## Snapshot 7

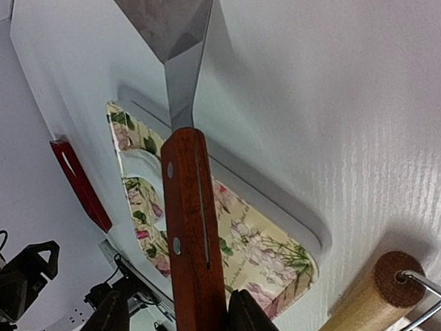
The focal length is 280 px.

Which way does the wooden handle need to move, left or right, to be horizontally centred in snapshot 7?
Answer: left
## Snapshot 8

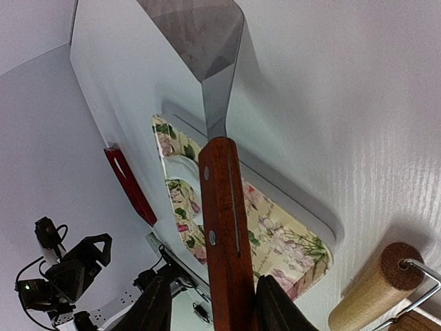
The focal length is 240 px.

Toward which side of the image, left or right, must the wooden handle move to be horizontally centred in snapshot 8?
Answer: left
